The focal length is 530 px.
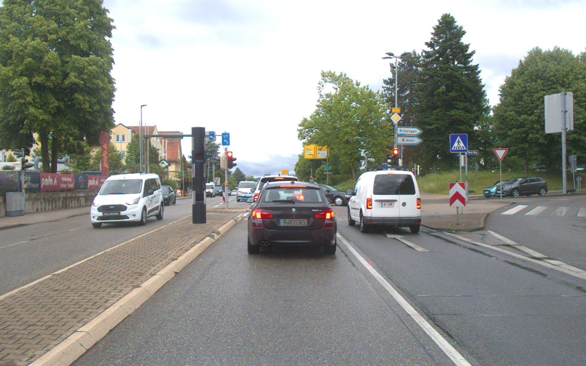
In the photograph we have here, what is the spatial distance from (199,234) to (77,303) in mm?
8051

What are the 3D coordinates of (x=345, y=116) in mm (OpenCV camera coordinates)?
(5746, -6873, 57699)

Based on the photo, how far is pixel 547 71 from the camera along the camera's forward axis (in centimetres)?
5707

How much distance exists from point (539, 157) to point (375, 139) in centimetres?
1743

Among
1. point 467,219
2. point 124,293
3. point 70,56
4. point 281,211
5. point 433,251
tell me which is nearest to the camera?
point 124,293

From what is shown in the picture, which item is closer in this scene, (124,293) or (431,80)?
(124,293)

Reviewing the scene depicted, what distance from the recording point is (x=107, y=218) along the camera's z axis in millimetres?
18702

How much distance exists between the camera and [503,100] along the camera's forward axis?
59088 millimetres

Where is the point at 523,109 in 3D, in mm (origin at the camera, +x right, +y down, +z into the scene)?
(24953, -7608, 57362)

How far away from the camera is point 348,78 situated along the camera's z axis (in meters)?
61.0

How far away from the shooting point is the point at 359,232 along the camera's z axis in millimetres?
16048

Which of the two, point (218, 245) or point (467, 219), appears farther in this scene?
point (467, 219)

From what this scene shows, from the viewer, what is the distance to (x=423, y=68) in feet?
217

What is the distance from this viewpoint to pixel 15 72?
38.9 meters

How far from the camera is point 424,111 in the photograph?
6735cm

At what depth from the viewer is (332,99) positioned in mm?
61010

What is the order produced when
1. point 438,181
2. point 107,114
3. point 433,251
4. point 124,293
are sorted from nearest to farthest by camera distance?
point 124,293
point 433,251
point 107,114
point 438,181

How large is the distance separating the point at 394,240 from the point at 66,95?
3691 cm

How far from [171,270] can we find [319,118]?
53179mm

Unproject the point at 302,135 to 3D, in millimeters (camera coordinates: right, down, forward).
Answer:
(1117, -5455, 64196)

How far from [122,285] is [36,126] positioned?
36.5m

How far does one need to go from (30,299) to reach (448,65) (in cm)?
6413

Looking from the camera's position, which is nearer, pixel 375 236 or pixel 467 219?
pixel 375 236
